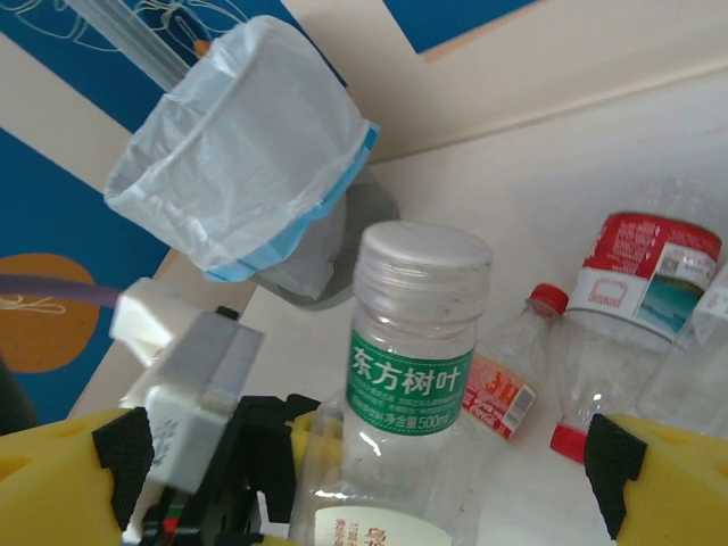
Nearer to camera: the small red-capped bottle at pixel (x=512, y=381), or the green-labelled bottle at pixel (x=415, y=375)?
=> the green-labelled bottle
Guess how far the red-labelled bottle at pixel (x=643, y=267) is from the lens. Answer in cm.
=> 31.9 centimetres
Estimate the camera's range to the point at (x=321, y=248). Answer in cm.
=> 54.2 centimetres
